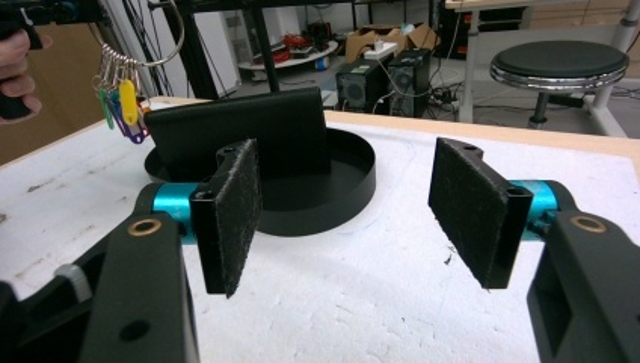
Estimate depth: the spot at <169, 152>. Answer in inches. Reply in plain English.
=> The camera is separated from the spot at <169, 152> by 14.2 inches.
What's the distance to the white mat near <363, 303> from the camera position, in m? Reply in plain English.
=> Along the camera's viewing axis, the white mat near <363, 303> is 0.229 metres out.
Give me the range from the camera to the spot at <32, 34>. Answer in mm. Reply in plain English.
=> The range from the camera to the spot at <32, 34> is 304 millimetres.
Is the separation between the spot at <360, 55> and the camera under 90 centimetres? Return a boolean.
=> false
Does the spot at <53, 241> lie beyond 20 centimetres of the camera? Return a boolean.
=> true
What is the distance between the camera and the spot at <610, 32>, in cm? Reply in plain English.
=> The range from the camera to the spot at <610, 32> is 134.9 centimetres.
